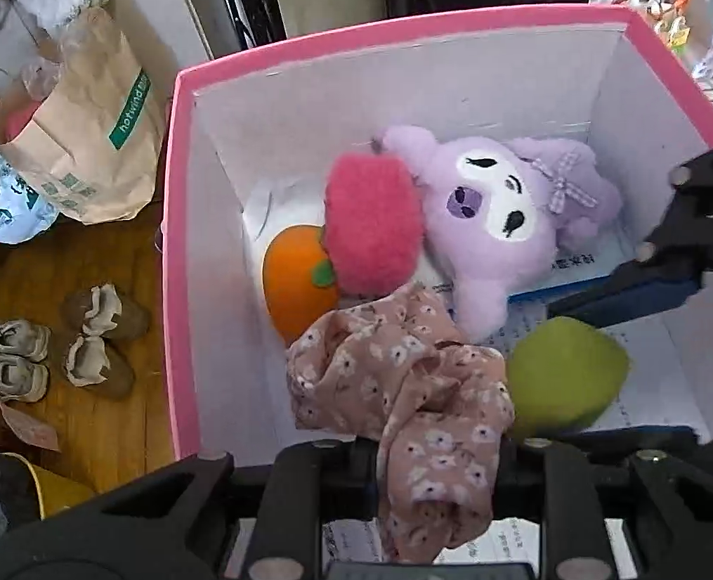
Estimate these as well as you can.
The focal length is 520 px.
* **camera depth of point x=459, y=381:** 0.126 meters.
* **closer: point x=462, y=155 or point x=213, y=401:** Point x=213, y=401.
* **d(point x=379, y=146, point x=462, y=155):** 0.043 meters.
